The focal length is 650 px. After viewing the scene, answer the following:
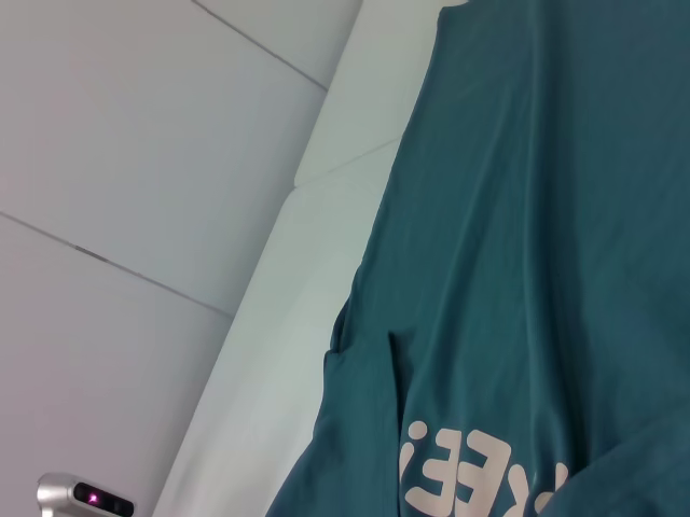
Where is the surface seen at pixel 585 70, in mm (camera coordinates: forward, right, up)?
(471, 167, 137)

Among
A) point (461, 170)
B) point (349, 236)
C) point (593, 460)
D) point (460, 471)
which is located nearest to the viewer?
point (593, 460)

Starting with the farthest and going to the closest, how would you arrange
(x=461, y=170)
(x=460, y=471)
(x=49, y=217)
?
(x=49, y=217)
(x=461, y=170)
(x=460, y=471)

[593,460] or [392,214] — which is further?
[392,214]

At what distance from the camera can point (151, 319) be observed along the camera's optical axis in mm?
976

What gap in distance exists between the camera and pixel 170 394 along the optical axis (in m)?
0.991

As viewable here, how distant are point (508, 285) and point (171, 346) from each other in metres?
0.681

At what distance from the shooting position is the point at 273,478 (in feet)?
2.022

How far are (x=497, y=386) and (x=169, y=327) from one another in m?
0.691

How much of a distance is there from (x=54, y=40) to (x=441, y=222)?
655mm

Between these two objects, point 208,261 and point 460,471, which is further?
point 208,261

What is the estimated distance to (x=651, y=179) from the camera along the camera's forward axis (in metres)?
0.373

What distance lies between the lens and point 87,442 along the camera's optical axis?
0.935m

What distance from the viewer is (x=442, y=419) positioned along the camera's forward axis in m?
0.431

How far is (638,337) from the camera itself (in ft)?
1.085

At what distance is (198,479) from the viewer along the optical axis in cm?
78.0

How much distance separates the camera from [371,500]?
1.488 feet

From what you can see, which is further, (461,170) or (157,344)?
(157,344)

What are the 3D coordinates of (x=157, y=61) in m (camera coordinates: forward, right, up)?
(0.967, -0.284, 0.295)

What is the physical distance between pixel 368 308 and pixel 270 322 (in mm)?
255

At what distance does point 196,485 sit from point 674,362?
0.616m

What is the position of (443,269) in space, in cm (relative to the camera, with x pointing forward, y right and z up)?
(51.0, 7.2, -0.6)

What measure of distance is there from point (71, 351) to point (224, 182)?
332mm
